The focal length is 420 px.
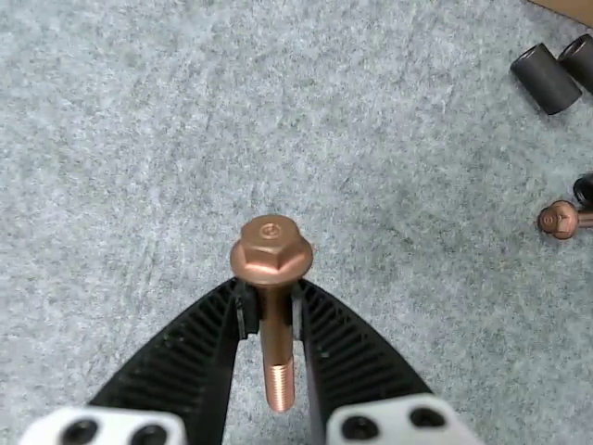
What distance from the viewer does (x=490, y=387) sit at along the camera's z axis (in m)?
0.226

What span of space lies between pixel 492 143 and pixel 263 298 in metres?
0.165

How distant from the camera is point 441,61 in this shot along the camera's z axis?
222mm

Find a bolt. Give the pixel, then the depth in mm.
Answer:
(271,253), 114 mm

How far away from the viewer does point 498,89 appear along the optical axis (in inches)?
8.78

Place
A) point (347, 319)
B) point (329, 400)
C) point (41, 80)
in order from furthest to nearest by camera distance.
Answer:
point (41, 80)
point (347, 319)
point (329, 400)

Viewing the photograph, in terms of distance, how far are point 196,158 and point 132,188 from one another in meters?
0.037

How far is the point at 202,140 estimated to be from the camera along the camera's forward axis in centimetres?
22.0

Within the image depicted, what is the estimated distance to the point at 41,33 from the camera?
216 millimetres

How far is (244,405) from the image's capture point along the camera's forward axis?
0.226 metres

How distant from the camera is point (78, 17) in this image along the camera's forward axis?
8.53 inches

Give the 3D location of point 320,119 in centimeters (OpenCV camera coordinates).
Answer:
(1.8, -5.1, 22.1)

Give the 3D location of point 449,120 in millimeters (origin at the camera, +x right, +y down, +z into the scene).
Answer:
(87, -50, 222)

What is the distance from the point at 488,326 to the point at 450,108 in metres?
0.117

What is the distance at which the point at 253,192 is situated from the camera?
0.221 m

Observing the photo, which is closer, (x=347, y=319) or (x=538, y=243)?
(x=347, y=319)

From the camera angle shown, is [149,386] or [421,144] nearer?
[149,386]

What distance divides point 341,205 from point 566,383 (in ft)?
0.510
